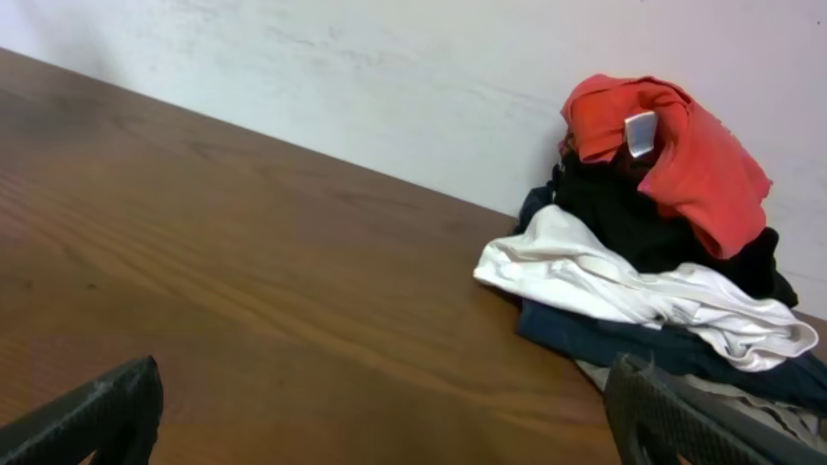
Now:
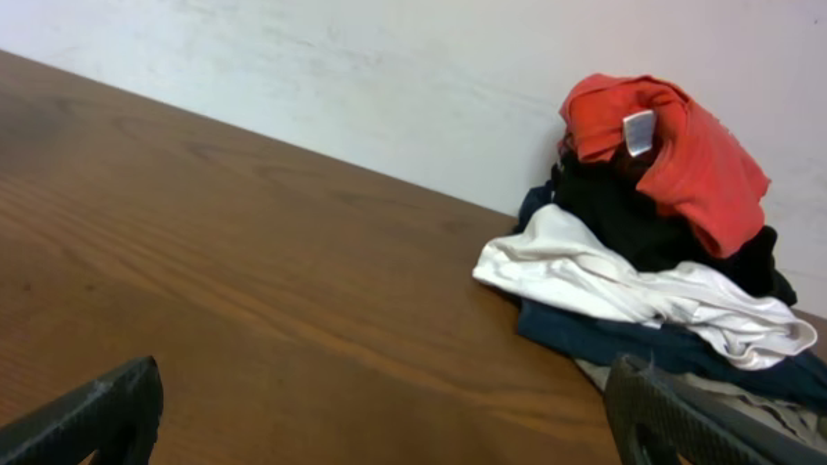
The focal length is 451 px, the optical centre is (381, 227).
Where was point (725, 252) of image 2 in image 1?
[726, 254]
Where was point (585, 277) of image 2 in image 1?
[586, 278]
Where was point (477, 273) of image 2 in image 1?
[477, 273]
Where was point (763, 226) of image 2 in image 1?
[765, 227]
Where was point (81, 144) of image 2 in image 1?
[82, 143]
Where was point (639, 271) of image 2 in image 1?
[640, 273]
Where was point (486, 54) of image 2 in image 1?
[488, 54]
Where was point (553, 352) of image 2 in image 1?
[553, 352]
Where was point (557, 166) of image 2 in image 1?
[558, 167]
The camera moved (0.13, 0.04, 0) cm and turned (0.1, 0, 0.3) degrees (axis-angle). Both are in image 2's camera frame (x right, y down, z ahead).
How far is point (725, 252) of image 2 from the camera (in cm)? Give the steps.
In image 1: (726, 254)
Lens distortion: small
Corrected for the turn = (726, 254) rotated by (-0.1, 0, -0.3) degrees = (726, 253)
Shift in x = 726 - 725 = 1 px, too small to triangulate
Estimated depth ≈ 35.3 cm
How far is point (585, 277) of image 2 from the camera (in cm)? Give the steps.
In image 1: (586, 278)
Lens distortion: small
Corrected for the turn = (586, 278) rotated by (-0.1, 0, -0.3) degrees = (586, 278)
Shift in x = 586 - 585 = 1 px, too small to triangulate
Estimated depth ≈ 37.8 cm
